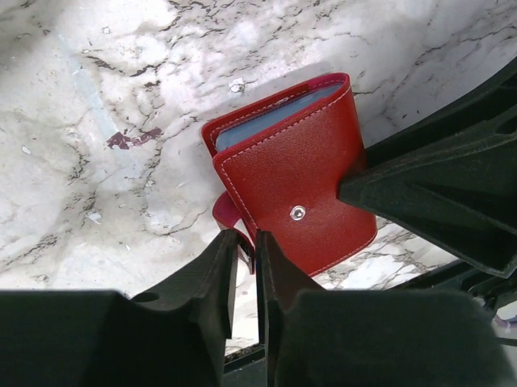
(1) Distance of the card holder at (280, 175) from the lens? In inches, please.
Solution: 5.9 in
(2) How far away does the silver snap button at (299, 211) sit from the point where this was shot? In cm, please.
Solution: 16.8 cm
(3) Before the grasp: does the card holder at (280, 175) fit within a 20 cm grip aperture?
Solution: yep
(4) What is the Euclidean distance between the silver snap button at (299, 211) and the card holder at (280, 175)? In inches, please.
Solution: 1.1 in
